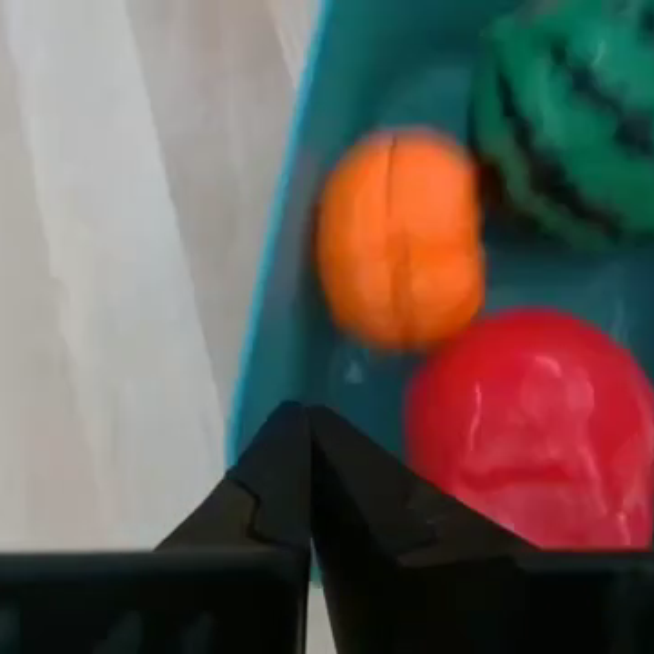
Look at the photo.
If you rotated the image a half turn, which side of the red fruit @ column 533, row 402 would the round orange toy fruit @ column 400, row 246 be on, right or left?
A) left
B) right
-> B
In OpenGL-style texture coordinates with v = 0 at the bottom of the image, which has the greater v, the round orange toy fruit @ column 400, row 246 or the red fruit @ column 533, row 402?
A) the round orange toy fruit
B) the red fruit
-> A
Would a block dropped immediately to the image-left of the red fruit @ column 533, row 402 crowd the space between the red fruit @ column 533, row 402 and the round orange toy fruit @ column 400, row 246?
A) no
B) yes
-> B
